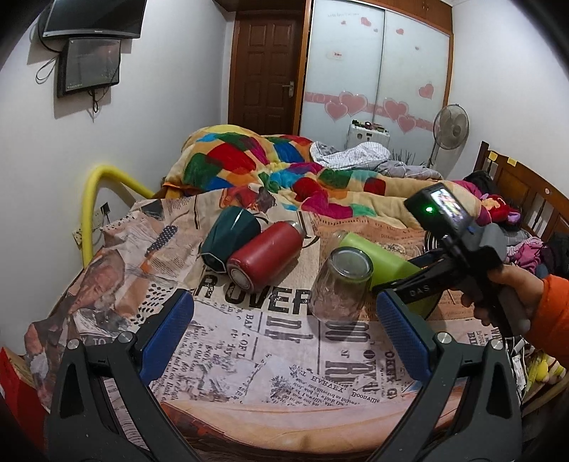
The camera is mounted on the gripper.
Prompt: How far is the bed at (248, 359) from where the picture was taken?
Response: I'd estimate 21.1 centimetres.

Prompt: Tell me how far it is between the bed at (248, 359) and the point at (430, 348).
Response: I get 20.6 centimetres.

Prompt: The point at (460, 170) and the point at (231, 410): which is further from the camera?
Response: The more distant is the point at (460, 170).

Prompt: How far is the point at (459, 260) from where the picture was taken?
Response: That's 14.7 centimetres.

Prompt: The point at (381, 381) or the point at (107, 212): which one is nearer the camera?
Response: The nearer one is the point at (381, 381).

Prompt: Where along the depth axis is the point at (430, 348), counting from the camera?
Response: I'd say 6.0 centimetres.

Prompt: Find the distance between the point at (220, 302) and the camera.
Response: 27.1 centimetres, roughly.

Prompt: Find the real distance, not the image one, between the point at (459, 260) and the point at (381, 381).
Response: About 15.9 centimetres, straight-line.

